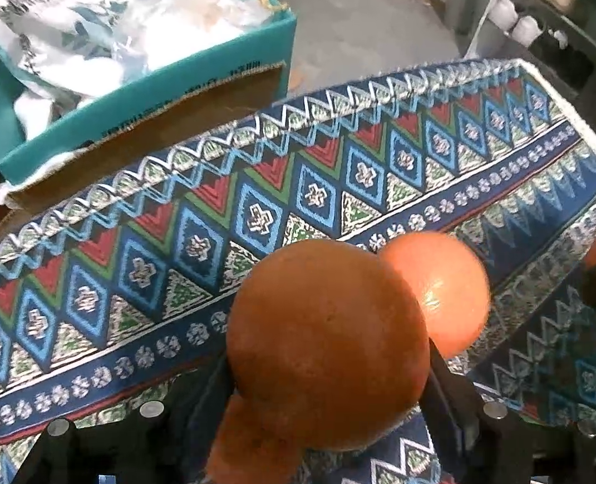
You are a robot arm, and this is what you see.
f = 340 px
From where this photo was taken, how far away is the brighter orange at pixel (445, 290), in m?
Approx. 0.134 m

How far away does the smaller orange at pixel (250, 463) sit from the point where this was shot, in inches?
Approx. 4.3 in

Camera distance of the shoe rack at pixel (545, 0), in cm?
Approx. 56.8 cm

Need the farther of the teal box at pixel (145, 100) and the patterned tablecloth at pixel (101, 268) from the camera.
The teal box

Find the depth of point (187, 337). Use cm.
Approx. 16.3 cm

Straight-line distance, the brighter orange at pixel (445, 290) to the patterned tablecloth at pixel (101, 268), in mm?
Approx. 172 mm

